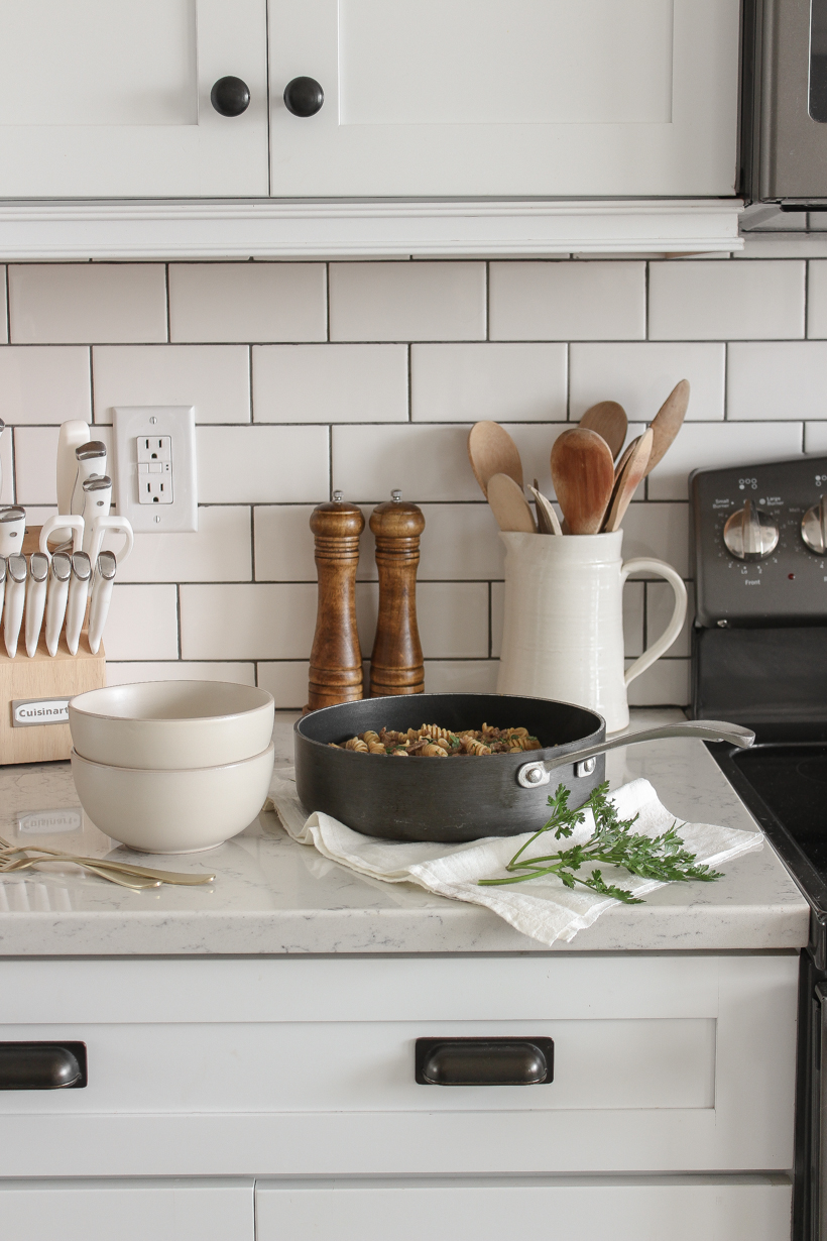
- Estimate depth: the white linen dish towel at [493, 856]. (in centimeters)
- The depth is 129.2 cm.
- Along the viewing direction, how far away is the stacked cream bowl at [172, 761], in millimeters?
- That's 1287 mm.
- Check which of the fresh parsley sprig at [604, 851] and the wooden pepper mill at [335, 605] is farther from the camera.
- Farther: the wooden pepper mill
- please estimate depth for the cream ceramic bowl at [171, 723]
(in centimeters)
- Depth: 128.0 cm.
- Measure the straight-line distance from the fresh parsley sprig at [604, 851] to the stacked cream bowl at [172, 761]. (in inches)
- The distance is about 13.5 in.
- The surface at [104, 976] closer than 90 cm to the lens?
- no
